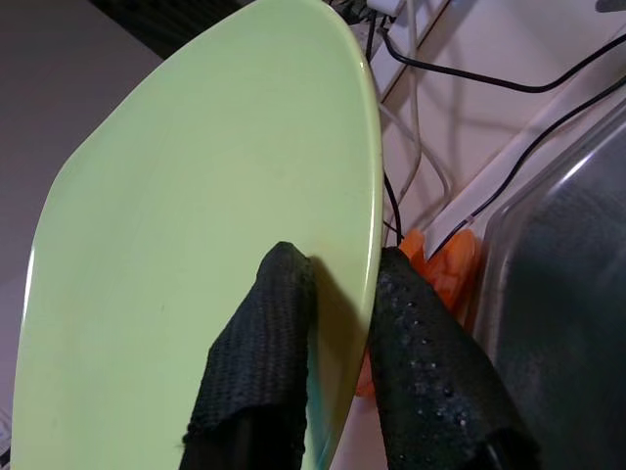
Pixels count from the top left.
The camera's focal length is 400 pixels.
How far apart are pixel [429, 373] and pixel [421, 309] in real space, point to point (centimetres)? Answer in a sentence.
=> Taking depth into account, pixel [429, 373] and pixel [421, 309] are 1.2 cm apart.
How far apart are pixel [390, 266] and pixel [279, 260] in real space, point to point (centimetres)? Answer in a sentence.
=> Taking depth into account, pixel [390, 266] and pixel [279, 260] are 2.4 cm apart.
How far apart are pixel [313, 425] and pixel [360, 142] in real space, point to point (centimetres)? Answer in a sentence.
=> Taking depth into account, pixel [313, 425] and pixel [360, 142] are 6.7 cm apart.
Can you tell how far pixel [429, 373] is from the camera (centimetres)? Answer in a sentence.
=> Pixel [429, 373] appears at a camera distance of 6.0 cm.
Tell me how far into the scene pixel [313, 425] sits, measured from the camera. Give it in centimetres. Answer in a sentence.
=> Along the camera's viewing axis, pixel [313, 425] is 8.6 cm out.
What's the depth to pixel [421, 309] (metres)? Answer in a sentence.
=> The range from the camera to pixel [421, 309] is 0.069 m.
